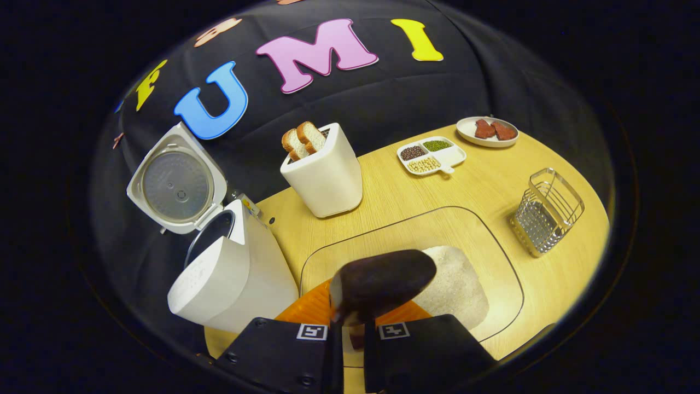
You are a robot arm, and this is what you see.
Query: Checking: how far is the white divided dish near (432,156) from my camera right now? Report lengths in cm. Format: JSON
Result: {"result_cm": 40.1}
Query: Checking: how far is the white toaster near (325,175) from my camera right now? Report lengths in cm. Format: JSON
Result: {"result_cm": 30.8}
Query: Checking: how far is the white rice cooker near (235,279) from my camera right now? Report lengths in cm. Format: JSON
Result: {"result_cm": 15.4}
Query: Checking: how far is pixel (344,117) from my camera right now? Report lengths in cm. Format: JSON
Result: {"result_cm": 53.8}
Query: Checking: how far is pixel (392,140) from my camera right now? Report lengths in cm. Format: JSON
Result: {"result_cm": 62.6}
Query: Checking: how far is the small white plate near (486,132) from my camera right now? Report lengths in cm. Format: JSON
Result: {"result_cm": 37.4}
